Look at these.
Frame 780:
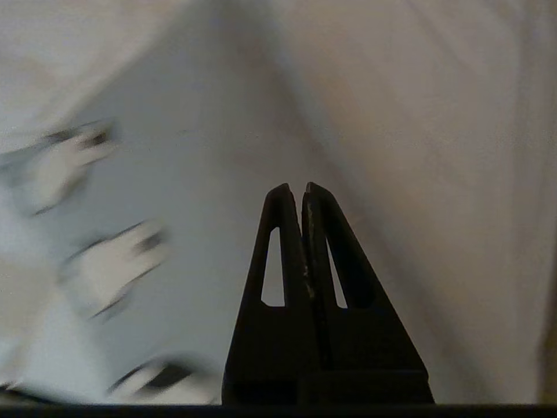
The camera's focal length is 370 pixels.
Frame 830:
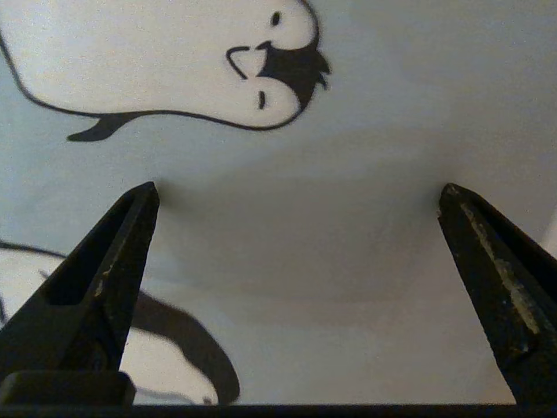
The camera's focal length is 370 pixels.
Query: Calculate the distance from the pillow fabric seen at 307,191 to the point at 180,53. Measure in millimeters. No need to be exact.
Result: about 62 millimetres
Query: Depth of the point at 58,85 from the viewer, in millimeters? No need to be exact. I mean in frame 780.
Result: about 546 millimetres
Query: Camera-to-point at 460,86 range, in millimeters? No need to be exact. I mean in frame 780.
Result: about 328 millimetres
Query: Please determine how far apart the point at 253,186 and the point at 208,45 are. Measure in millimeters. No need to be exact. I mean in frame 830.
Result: about 48 millimetres
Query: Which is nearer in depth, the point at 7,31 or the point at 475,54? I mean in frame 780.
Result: the point at 475,54
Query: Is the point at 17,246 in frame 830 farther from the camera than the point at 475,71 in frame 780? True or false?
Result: false
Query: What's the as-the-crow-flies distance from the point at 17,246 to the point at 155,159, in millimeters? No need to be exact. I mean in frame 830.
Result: about 77 millimetres
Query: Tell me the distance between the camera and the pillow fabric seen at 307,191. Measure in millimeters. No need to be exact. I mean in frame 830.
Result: about 130 millimetres
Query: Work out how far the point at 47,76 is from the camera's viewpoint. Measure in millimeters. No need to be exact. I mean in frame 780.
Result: about 551 millimetres
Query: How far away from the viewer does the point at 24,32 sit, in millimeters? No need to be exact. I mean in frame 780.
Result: about 577 millimetres
